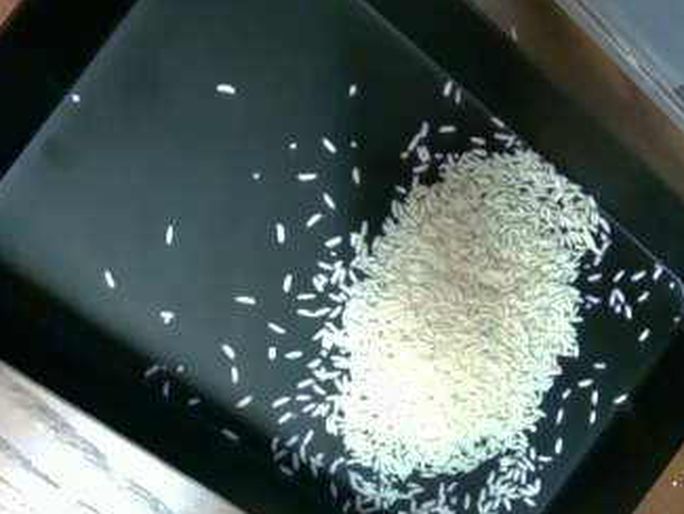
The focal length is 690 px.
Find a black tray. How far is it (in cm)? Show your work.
Location: (85, 148)
Opposite edges: (0, 32), (674, 454)
Span in pixels = √((674 - 0)² + (454 - 32)²) = 795 px
Physical span ≈ 27.7 cm
Depth = focal length × physical span / span in pixels = 690 × 27.7 / 795 = 24.0 cm
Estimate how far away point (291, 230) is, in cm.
26.3
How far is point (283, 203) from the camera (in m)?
0.261
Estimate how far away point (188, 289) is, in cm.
25.9
